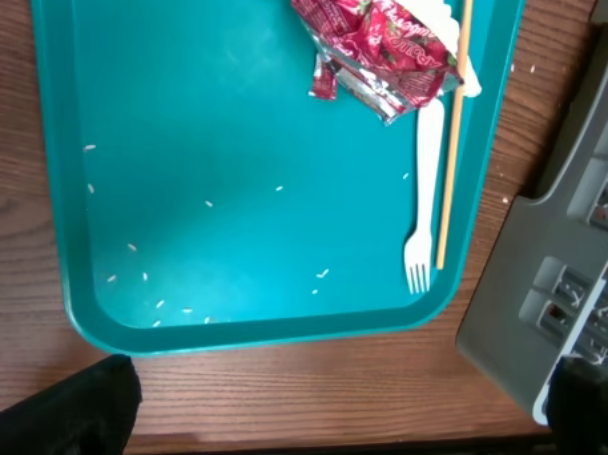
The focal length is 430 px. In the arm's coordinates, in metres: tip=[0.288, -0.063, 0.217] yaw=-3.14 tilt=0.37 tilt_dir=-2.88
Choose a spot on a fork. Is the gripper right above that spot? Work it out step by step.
Fork: at (421, 258)
Spot straight below the gripper: (227, 164)
Gap right in the picture ~ 0.153 m
Gap up in the picture ~ -0.091 m
Picture right, in the arm's axes = (cos(yaw), sin(yaw)) = (cos(-3.14), sin(-3.14)) = (-1.000, -0.002)
Picture up, in the arm's axes = (-sin(yaw), cos(yaw)) = (0.002, -1.000)
Move = gap right * picture right + gap up * picture up = 0.153 * (-1.000, -0.002) + (-0.091) * (0.002, -1.000) = (-0.153, 0.091) m
Target = tip + move = (0.288, -0.063) + (-0.153, 0.091) = (0.135, 0.028) m
Length of the move = sqrt((-0.153)**2 + 0.091**2) = 0.178 m
Lined up (within 0.02 m)? 0.178 >= 0.02, so no
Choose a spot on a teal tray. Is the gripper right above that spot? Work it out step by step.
Teal tray: at (176, 63)
Spot straight below the gripper: (227, 164)
Gap right in the picture ~ -0.025 m
Gap up in the picture ~ 0.063 m
Picture right, in the arm's axes = (cos(yaw), sin(yaw)) = (cos(-3.14), sin(-3.14)) = (-1.000, -0.002)
Picture up, in the arm's axes = (-sin(yaw), cos(yaw)) = (0.002, -1.000)
Move = gap right * picture right + gap up * picture up = -0.025 * (-1.000, -0.002) + 0.063 * (0.002, -1.000) = (0.025, -0.063) m
Target = tip + move = (0.288, -0.063) + (0.025, -0.063) = (0.313, -0.126) m
Length of the move = sqrt(0.025**2 + (-0.063)**2) = 0.068 m
Lined up (within 0.02 m)? 0.068 >= 0.02, so no
